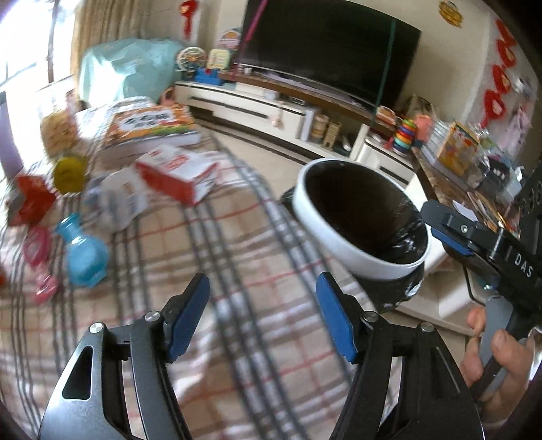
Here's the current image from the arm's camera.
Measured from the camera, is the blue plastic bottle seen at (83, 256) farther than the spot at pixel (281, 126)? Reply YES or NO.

NO.

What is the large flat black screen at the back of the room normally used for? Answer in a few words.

Watching programmes or videos

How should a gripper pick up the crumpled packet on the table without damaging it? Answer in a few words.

Pinch it gently, without squeezing hard

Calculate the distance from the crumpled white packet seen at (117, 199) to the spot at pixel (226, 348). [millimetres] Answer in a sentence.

The estimated distance from the spot at pixel (226, 348) to the crumpled white packet seen at (117, 199) is 153 mm.

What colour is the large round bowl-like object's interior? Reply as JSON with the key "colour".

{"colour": "black"}

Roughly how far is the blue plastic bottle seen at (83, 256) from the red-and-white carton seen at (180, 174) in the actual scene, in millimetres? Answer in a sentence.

The straight-line distance between the blue plastic bottle seen at (83, 256) and the red-and-white carton seen at (180, 174) is 123 mm.

